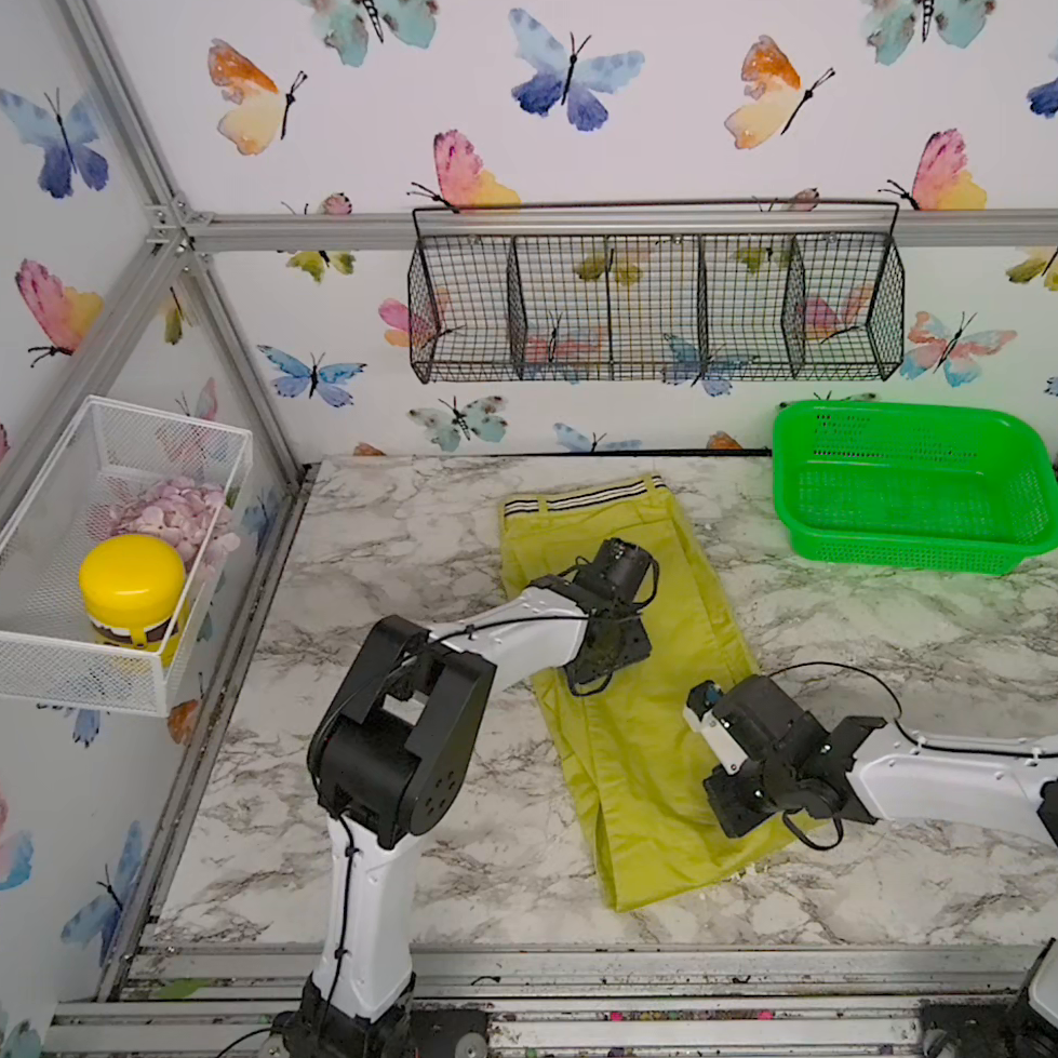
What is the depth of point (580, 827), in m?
0.89
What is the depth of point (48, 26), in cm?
76.8
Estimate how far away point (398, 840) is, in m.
0.55
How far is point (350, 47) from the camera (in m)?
0.83
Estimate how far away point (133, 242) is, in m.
0.91
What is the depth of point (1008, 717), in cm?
98.2
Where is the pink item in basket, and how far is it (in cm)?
(197, 519), 70.0 cm
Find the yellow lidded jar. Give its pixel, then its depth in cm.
(131, 584), 64.4 cm
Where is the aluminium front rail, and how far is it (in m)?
(170, 1025), 0.781 m
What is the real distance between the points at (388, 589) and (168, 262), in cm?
46.2
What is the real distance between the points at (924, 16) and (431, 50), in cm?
49.8
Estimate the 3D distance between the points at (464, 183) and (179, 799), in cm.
79.6
